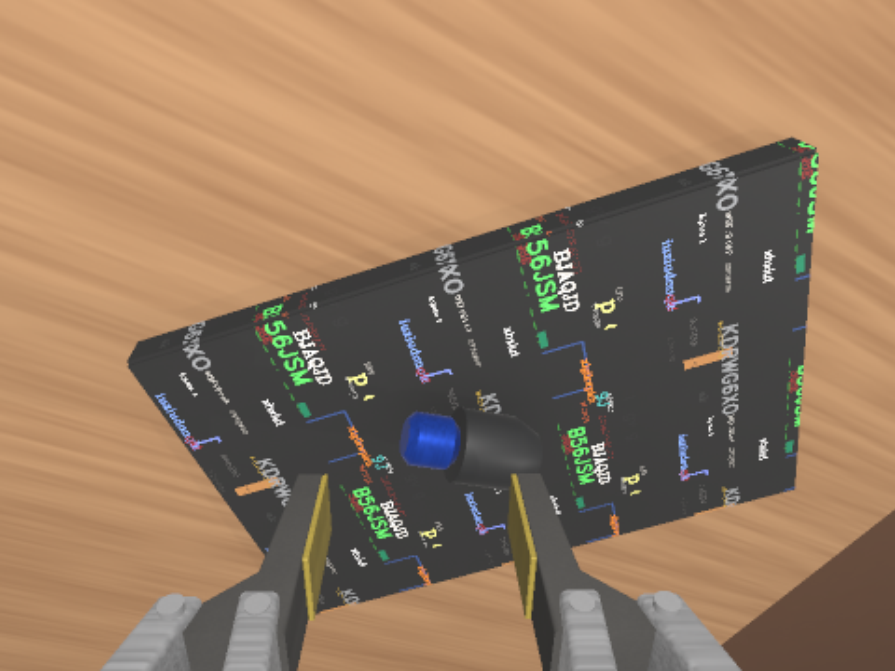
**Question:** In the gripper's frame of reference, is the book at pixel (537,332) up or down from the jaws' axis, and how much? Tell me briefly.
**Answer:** About 34 mm up.

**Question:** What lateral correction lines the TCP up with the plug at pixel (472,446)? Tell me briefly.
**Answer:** I'd say 14 mm right.

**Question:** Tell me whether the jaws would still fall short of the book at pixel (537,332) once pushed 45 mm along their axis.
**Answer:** no

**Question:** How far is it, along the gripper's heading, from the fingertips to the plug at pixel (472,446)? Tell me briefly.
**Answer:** About 11 mm along the axis.

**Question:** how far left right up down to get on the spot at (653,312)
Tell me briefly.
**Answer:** Move the gripper 61 mm right and 39 mm up.

